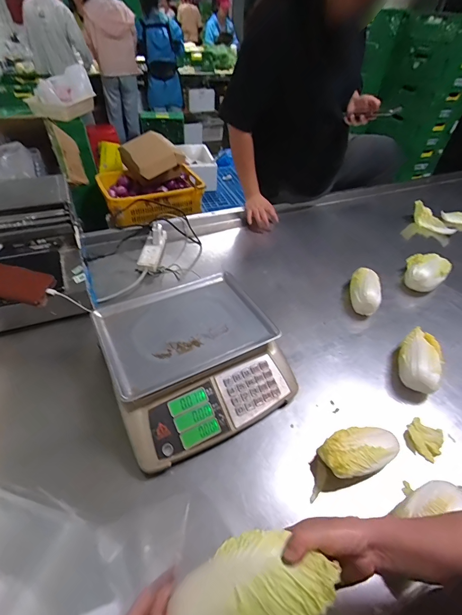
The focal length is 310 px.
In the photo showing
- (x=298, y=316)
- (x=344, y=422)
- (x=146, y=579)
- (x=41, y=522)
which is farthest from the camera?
(x=298, y=316)

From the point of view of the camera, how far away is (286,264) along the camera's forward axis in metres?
1.027

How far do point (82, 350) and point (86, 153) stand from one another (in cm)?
152.7

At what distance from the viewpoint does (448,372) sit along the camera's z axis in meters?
0.744

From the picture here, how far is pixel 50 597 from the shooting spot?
43.1 cm

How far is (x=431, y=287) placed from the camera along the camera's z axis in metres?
0.918

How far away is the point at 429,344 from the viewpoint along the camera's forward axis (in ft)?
2.354

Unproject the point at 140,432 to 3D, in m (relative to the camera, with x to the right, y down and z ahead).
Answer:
(-0.156, 0.216, 0.538)

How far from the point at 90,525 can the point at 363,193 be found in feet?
4.707

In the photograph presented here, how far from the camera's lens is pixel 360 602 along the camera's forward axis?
444mm

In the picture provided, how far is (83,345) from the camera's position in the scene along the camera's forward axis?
0.830 m

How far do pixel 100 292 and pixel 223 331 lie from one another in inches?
15.98

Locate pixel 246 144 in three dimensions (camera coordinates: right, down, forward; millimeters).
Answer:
(53, -575, 1096)

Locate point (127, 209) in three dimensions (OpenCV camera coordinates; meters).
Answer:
(-0.588, -0.557, 1.771)

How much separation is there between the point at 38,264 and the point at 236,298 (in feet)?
1.688

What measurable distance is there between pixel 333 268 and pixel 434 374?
49.4 centimetres

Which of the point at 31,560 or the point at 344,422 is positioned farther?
the point at 344,422

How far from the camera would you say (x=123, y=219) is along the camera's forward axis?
70.10 inches

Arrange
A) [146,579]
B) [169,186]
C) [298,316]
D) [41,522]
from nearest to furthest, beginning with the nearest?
[146,579] → [41,522] → [298,316] → [169,186]

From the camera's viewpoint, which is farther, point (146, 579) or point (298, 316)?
point (298, 316)

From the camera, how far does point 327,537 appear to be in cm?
35.8

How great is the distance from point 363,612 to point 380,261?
889mm
